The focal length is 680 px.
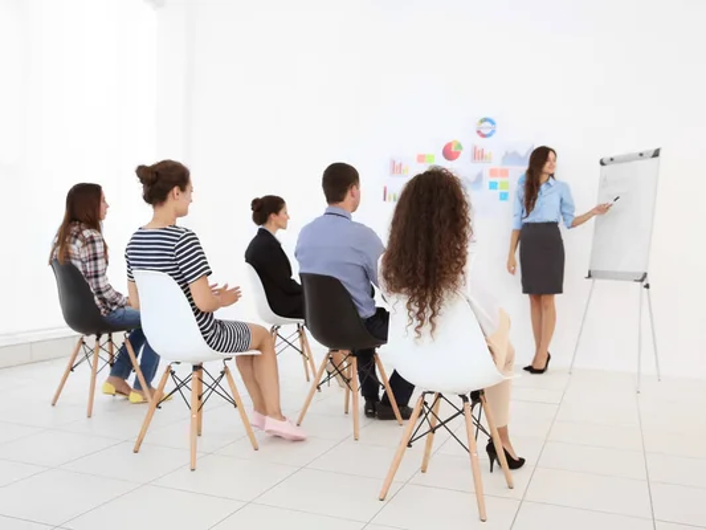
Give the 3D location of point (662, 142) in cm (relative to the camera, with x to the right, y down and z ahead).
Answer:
(210, -83, 461)

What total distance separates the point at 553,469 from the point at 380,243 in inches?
45.6

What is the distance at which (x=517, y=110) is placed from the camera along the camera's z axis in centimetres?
496

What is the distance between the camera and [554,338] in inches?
193

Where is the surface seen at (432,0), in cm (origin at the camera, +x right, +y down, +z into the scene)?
(60, -200, 517)

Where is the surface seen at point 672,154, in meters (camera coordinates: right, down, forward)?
(2.15, -0.75, 4.60)

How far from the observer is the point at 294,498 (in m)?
2.25

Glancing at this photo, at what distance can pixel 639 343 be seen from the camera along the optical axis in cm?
436

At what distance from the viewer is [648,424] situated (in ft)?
10.8

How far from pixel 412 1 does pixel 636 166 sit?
2132mm

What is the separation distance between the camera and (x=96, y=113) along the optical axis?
5.22m

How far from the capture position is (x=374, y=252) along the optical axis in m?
2.99

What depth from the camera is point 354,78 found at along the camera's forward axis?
5.44m

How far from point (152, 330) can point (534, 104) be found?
11.1ft

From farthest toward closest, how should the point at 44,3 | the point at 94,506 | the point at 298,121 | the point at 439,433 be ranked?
the point at 298,121, the point at 44,3, the point at 439,433, the point at 94,506

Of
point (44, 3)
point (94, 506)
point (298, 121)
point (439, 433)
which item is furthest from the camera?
point (298, 121)

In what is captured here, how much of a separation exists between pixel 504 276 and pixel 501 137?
40.2 inches

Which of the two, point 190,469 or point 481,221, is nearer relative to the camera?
point 190,469

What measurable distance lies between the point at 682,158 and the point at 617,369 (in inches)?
58.8

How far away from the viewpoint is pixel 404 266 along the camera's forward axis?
2142 millimetres

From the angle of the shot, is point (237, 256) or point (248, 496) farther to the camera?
point (237, 256)

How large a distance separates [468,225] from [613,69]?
3.17 meters

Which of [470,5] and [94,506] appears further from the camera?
[470,5]
